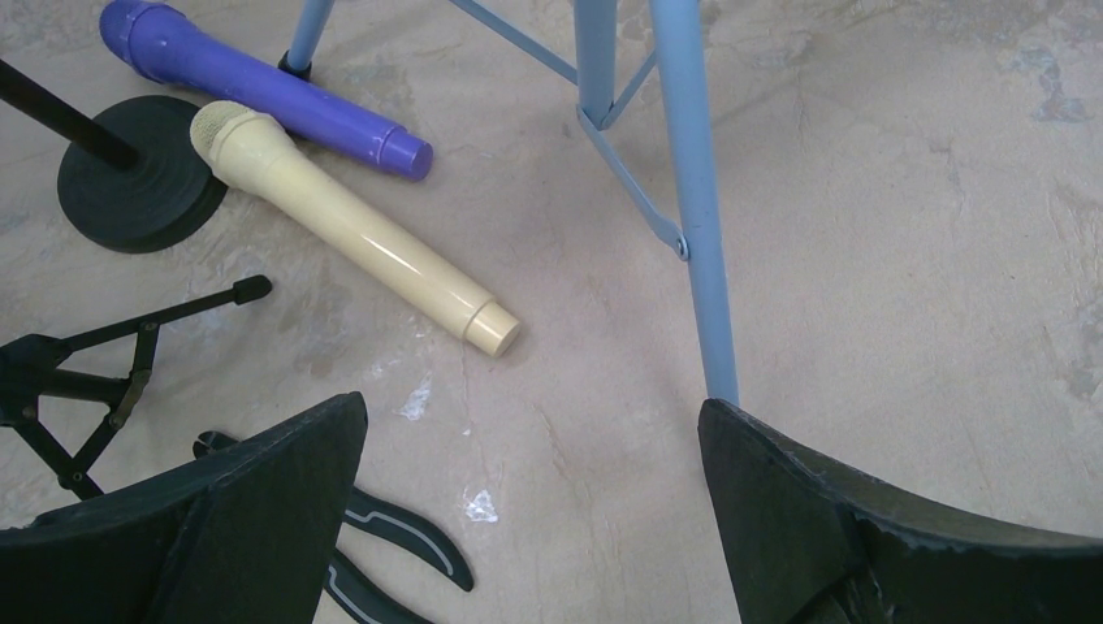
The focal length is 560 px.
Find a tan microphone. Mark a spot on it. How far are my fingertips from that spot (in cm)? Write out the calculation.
Where the fingertips would meet: pixel (530, 407), depth ≈ 14.8 cm
Tan microphone: pixel (351, 241), depth ≈ 32.1 cm
Ahead = object depth − fingertip depth = 32.1 − 14.8 = 17.3 cm
Right of the fingertips ≈ -11.1 cm
Down from the fingertips ≈ -6.6 cm
Straight-line distance = √(ahead² + right² + down²) = √(17.3² + (-11.1)² + (-6.6)²) = 21.6 cm
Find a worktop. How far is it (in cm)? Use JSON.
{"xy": [911, 234], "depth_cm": 32.7}
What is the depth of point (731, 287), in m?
0.327
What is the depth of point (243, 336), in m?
0.341
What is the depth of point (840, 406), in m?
0.306
